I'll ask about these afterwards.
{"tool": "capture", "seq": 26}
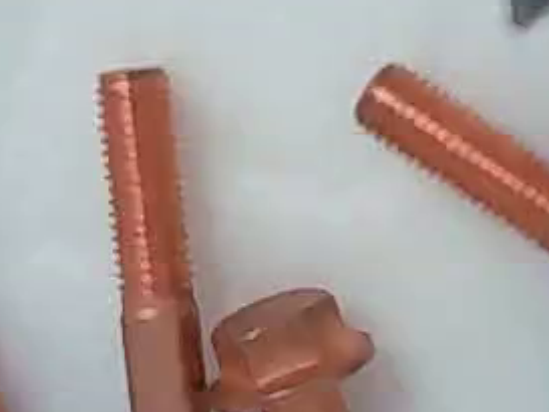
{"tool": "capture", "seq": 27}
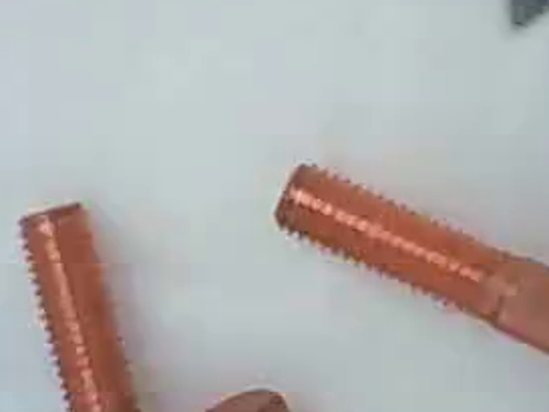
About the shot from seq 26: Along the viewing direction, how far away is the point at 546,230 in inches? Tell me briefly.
Approximately 1.8 inches.

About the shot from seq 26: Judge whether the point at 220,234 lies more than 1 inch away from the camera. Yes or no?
yes

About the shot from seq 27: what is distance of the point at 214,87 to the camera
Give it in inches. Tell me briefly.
The depth is 1.9 inches.

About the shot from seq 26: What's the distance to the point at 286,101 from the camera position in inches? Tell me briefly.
Somewhere near 1.7 inches.

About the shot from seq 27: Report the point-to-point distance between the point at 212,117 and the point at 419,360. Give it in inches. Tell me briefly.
They're about 0.7 inches apart.

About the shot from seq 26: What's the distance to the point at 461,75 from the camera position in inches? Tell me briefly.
I'd say 1.9 inches.

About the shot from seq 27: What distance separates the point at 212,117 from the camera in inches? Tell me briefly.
Roughly 1.9 inches.

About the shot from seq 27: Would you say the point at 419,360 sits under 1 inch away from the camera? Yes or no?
no

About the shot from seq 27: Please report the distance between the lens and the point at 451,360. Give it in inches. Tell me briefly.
The point at 451,360 sits about 1.9 inches away.

